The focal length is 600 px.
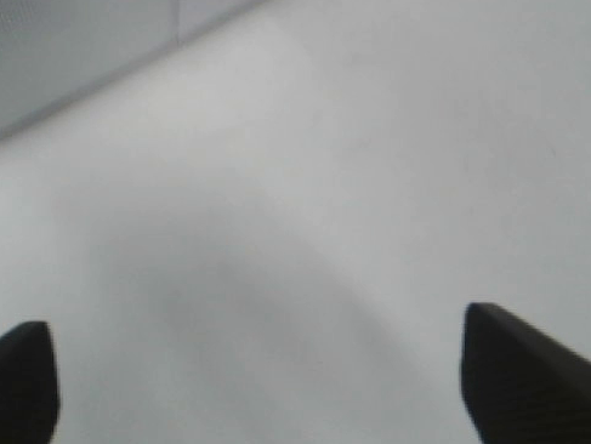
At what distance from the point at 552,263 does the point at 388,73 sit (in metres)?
0.126

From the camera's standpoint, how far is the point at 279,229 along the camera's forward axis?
27.9 centimetres

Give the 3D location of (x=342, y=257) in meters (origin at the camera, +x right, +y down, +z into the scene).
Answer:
(0.022, 0.017, 0.279)

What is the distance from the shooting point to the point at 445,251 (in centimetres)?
29.0

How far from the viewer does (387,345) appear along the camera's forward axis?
26.8cm

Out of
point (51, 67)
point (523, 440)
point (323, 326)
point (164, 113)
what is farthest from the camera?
point (164, 113)

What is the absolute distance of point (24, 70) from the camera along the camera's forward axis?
0.753ft

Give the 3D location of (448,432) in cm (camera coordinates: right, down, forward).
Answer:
(6.4, 8.8, 25.9)

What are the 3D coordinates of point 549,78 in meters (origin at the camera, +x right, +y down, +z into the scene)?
(0.139, -0.079, 0.339)

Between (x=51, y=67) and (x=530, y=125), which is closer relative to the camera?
(x=51, y=67)

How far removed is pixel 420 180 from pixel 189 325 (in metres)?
0.134

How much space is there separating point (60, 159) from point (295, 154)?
0.111 metres

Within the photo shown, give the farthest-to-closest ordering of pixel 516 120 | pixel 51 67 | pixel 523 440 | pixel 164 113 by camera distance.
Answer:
pixel 516 120 → pixel 164 113 → pixel 51 67 → pixel 523 440

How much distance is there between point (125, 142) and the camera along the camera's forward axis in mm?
280

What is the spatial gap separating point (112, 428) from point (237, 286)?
0.250ft

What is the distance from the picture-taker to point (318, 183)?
29.1 cm

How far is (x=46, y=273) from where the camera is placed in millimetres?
252

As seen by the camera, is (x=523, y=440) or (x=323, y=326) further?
(x=323, y=326)

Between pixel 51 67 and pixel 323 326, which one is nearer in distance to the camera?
pixel 51 67

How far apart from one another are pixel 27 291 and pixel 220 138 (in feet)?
0.366

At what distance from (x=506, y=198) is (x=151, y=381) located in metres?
0.192

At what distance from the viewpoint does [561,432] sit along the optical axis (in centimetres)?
8.2

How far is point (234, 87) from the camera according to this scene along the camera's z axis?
0.302 meters
